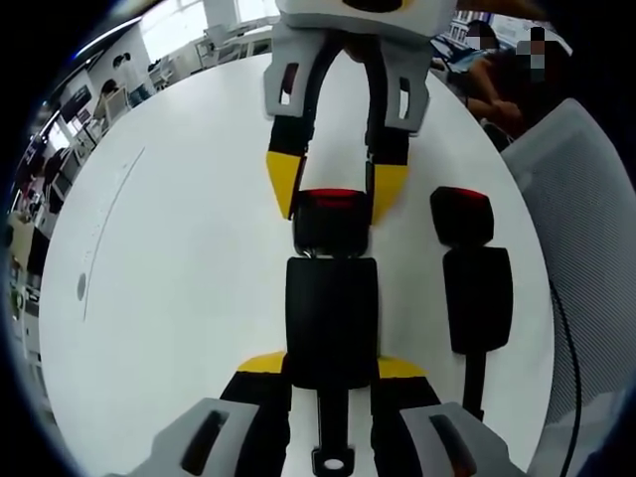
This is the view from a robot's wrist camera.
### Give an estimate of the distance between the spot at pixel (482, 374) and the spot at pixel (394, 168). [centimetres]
It comes to 15.8 centimetres.

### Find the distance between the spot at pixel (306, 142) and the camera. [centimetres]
Somewhere near 11.5 centimetres.

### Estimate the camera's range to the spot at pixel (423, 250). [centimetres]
Roughly 15.0 centimetres.

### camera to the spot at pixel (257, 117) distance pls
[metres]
0.215 metres.

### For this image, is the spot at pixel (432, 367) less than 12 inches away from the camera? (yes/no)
Yes

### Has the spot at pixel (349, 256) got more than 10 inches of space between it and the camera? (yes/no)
No

